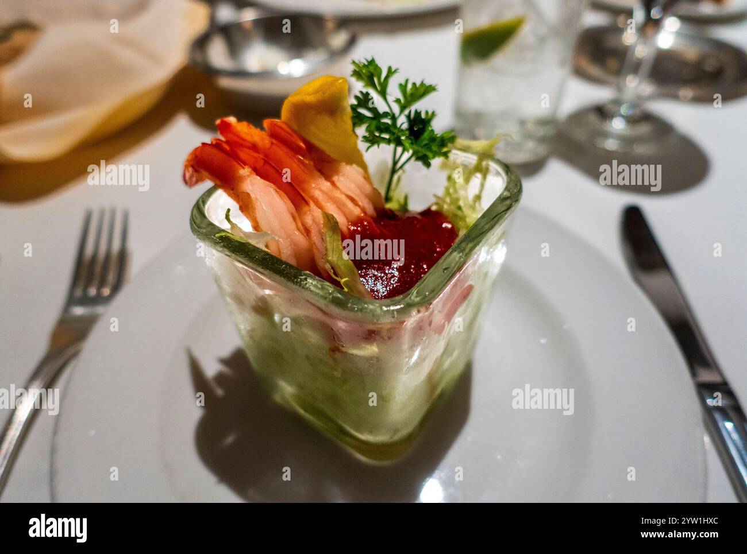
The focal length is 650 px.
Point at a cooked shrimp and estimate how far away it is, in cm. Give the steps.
Position in the image: (292, 169)
Endpoints: (222, 119), (358, 219)
Apparent span = √((358 − 222)² + (219 − 119)²) = 169 px
True span ≈ 5.2 cm
Distance from the camera = focal length × true span / apparent span = 650 × 5.2 / 169 = 20.0 cm
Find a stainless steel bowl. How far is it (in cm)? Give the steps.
Position in the image: (272, 53)
Endpoints: (189, 62), (354, 42)
Apparent span = √((354 − 189)² + (62 − 42)²) = 166 px
True span ≈ 10.8 cm
Distance from the camera = focal length × true span / apparent span = 650 × 10.8 / 166 = 42.3 cm
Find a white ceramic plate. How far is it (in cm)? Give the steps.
Position in the image: (455, 441)
Endpoints: (61, 410), (693, 392)
Apparent span = √((693 − 61)² + (410 − 392)²) = 632 px
True span ≈ 21.2 cm
Distance from the camera = focal length × true span / apparent span = 650 × 21.2 / 632 = 21.8 cm
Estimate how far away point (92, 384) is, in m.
0.215
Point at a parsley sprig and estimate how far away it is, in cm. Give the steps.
Position in the image: (396, 119)
Endpoints: (358, 62), (428, 166)
Apparent span = √((428 − 358)² + (166 − 62)²) = 125 px
True span ≈ 4.1 cm
Distance from the camera = focal length × true span / apparent span = 650 × 4.1 / 125 = 21.3 cm
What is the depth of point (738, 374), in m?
0.236
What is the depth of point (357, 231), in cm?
20.1
